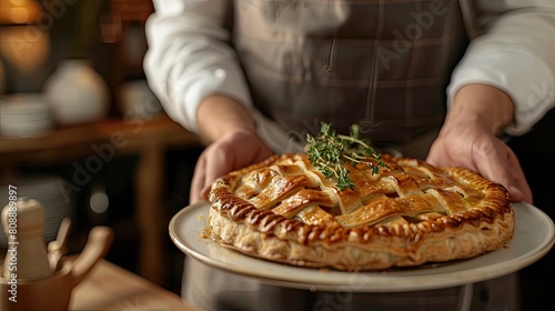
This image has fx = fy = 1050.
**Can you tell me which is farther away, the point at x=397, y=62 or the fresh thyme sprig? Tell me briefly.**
Looks like the point at x=397, y=62.

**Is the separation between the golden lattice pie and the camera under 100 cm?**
yes

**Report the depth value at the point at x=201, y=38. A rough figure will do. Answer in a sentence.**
That's 117 cm.

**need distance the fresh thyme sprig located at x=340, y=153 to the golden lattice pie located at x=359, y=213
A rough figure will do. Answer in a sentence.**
I get 8 cm.

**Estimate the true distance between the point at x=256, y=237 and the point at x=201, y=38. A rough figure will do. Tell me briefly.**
Straight line: 41 cm.

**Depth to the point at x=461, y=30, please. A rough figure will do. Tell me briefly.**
113 cm.

